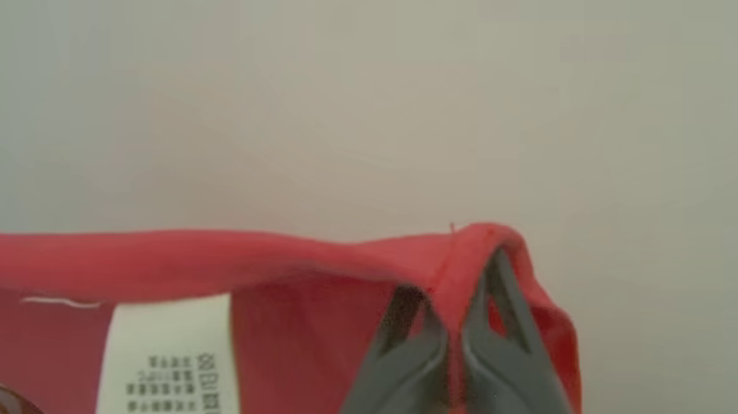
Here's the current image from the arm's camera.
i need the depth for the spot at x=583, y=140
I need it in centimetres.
35
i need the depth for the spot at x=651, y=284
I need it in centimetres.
37
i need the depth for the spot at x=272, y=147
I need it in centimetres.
41
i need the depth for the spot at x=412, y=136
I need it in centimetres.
38
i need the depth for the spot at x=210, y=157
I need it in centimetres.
43
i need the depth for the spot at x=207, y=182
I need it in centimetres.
44
